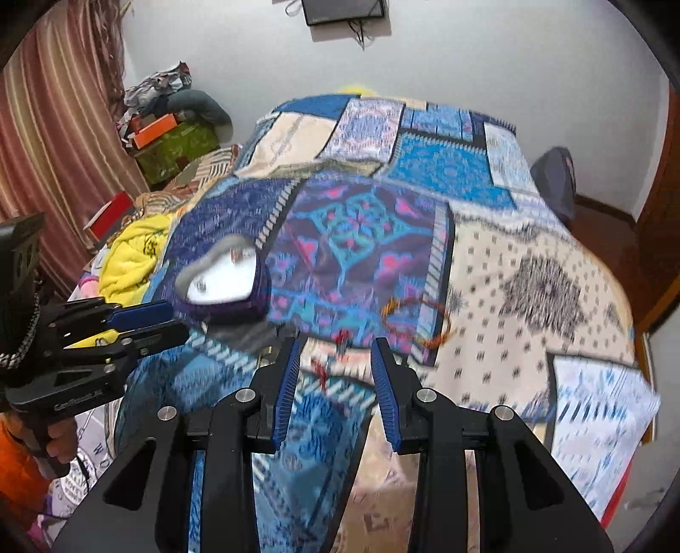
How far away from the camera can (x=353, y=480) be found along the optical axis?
14.8 centimetres

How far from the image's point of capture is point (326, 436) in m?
0.16

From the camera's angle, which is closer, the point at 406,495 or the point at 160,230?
the point at 406,495

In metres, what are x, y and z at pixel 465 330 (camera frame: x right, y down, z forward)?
(0.116, 0.043, 0.204)

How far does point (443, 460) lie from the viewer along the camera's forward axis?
1.94 inches

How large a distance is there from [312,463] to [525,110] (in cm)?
162.5

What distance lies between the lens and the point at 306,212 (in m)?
0.31

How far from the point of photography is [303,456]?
151 mm

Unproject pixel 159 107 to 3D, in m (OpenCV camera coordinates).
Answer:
(-1.030, -1.036, 1.048)

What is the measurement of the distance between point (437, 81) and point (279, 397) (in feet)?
4.86

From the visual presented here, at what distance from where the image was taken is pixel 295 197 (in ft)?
1.08

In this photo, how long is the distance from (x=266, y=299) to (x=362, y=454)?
0.16 meters

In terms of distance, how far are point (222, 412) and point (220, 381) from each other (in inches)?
6.09

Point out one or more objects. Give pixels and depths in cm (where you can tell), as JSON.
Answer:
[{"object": "thin reddish-orange bracelet", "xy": [418, 319]}, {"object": "bedspread", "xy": [531, 276], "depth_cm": 19.1}, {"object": "yellow blanket", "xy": [136, 251], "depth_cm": 46.5}]

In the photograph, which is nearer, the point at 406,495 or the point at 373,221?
the point at 406,495

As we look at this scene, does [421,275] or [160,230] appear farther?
[160,230]

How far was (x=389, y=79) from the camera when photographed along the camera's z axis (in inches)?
41.00

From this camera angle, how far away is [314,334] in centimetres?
22.8
